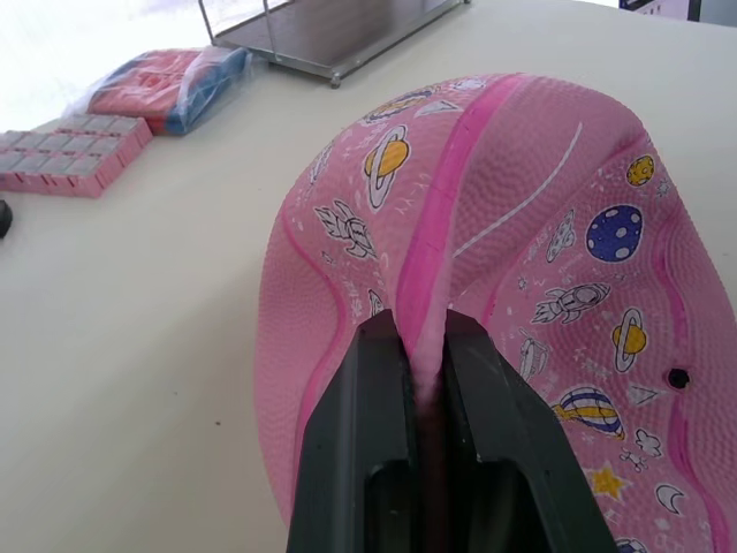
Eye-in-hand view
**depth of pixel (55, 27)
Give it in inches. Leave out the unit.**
19.9

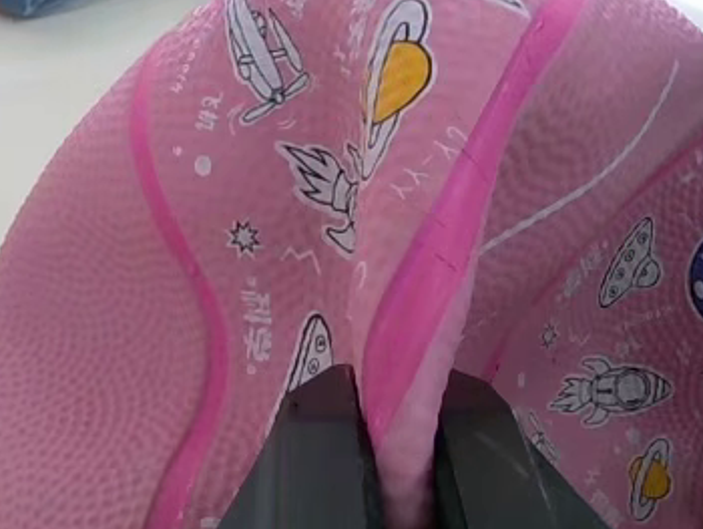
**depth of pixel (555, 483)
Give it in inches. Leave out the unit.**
2.7

